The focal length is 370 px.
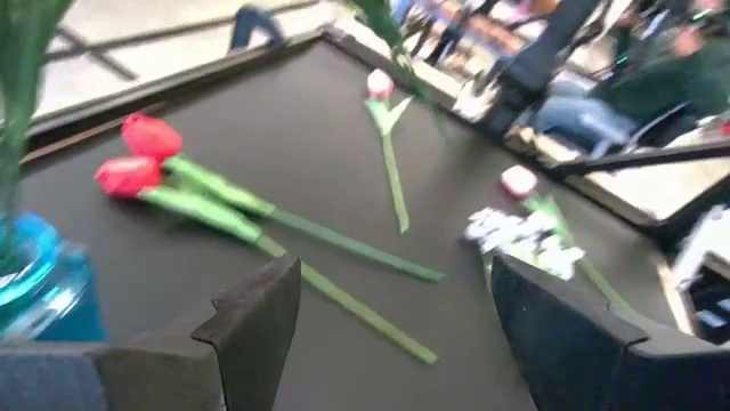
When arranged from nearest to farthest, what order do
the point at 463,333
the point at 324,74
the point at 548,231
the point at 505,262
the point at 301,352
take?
the point at 505,262, the point at 301,352, the point at 463,333, the point at 548,231, the point at 324,74

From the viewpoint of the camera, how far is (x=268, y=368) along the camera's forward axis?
80 mm

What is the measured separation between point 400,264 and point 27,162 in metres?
0.332

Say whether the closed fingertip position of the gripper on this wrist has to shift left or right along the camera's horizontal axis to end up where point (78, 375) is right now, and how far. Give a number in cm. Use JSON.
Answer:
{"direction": "left", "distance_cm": 3.8}

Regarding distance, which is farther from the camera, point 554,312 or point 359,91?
point 359,91

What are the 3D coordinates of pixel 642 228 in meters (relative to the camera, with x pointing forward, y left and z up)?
(0.658, -0.495, -0.036)

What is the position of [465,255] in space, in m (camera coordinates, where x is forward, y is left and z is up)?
(0.426, -0.114, -0.054)

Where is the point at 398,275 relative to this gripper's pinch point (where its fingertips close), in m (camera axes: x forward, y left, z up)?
(0.256, -0.021, -0.047)

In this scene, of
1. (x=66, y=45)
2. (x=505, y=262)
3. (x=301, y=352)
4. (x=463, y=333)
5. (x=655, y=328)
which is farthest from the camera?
(x=66, y=45)

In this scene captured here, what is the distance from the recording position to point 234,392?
6.4cm

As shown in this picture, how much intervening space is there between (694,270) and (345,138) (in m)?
0.596

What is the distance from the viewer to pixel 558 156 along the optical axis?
70.4 cm

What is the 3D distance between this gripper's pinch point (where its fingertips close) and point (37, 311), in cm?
13.5

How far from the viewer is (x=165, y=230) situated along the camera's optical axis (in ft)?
0.986

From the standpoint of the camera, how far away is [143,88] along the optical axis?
1.269ft

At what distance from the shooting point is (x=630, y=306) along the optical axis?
48.5cm

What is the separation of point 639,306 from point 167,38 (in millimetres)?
2451

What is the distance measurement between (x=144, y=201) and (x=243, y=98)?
0.689ft

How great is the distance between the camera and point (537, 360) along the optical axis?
0.271ft

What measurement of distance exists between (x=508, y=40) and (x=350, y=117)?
1.290 metres

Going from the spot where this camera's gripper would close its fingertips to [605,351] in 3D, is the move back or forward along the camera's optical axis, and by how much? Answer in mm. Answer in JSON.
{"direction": "back", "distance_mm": 47}

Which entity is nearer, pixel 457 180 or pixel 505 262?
pixel 505 262

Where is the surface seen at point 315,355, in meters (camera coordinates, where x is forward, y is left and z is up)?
(0.278, 0.039, -0.111)

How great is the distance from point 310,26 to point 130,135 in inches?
18.68

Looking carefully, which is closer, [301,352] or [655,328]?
[655,328]

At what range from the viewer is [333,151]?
467 millimetres

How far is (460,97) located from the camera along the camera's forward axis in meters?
0.731
